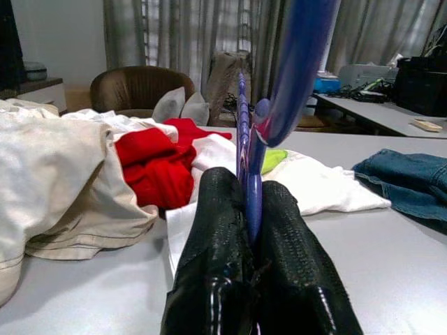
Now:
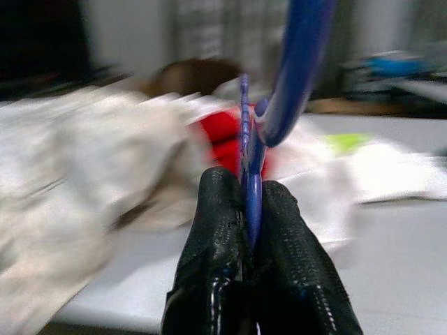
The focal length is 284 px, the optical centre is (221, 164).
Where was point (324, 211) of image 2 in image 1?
hidden
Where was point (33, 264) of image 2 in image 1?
out of view
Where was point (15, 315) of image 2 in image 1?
out of view
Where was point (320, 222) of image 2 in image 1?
hidden
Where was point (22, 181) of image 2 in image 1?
out of view
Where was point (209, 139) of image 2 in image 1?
[135, 157]
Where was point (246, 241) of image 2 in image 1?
on the gripper
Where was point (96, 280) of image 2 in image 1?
out of view
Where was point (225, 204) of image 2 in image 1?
on the gripper
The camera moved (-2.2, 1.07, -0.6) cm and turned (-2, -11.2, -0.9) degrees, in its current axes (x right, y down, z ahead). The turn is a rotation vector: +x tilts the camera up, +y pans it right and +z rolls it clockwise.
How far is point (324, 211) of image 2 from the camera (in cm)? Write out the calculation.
In image 1: hidden, so can't triangulate
Depth ≈ 31.7 cm
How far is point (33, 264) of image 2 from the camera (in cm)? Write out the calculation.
In image 1: out of view, so can't triangulate
Depth ≈ 26.7 cm
